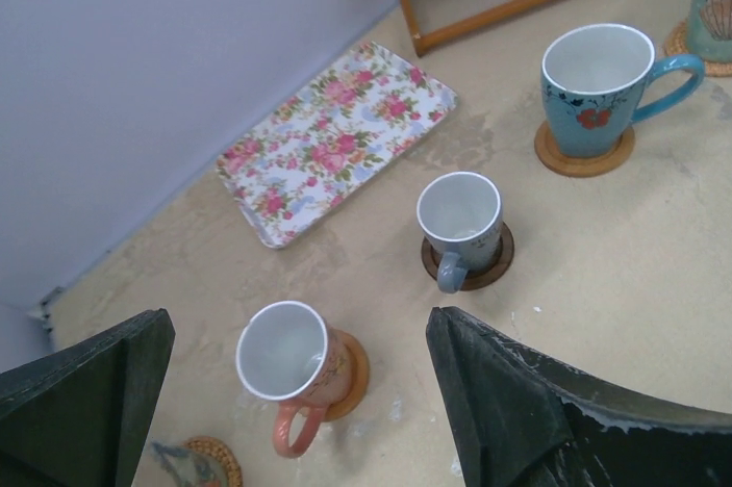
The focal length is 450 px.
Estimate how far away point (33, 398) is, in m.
0.078
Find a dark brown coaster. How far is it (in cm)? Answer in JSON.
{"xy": [482, 278], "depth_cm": 42.7}
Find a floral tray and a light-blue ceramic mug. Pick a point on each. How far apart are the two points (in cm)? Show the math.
Floral tray: pixel (372, 104), depth ≈ 60.2 cm
Light-blue ceramic mug: pixel (602, 68), depth ≈ 40.5 cm
Difference in the image plane ≈ 19.2 cm
Depth difference = 60.2 − 40.5 = 19.7 cm
Distance = √(difference in the image plane² + depth difference²) = √(19.2² + 19.7²) = 27.5 cm
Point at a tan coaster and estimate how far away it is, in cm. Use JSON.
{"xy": [718, 70], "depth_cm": 43.5}
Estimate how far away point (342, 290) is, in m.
0.488
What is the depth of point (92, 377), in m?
0.098
